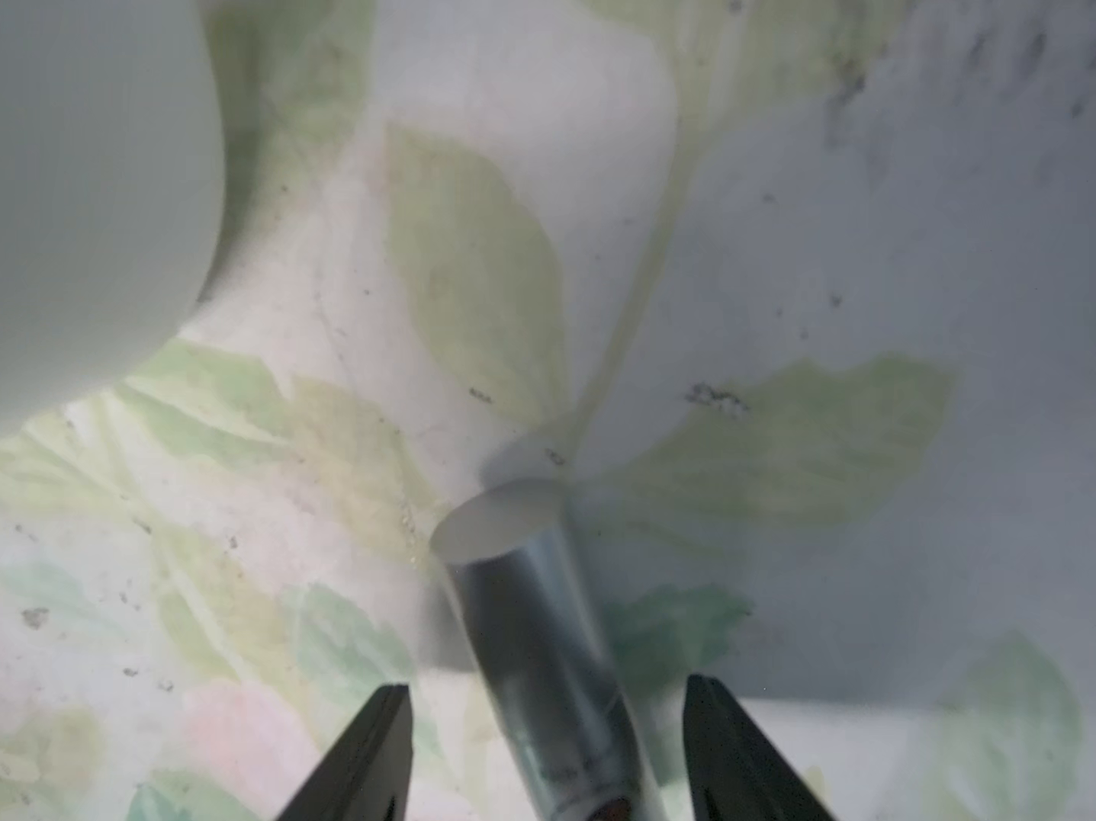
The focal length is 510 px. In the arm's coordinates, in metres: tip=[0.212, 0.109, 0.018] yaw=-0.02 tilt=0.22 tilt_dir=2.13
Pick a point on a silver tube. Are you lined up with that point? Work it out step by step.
Silver tube: at (596, 817)
Where the gripper would land: (537, 702)
Error right in the picture ≈ 0.011 m
Error up in the picture ≈ -0.006 m
Picture right, in the arm's axes = (cos(yaw), sin(yaw)) = (cos(-0.02), sin(-0.02)) = (1.000, -0.020)
Picture up, in the arm's axes = (-sin(yaw), cos(yaw)) = (0.020, 1.000)
Move = error right * picture right + error up * picture up = 0.011 * (1.000, -0.020) + (-0.006) * (0.020, 1.000) = (0.011, -0.006) m
Target = tip + move = (0.212, 0.109) + (0.011, -0.006) = (0.223, 0.103) m
Length of the move = sqrt(0.011^2 + (-0.006)^2) = 0.013 m
Lined up (within 0.02 m)? 0.013 < 0.02, so yes
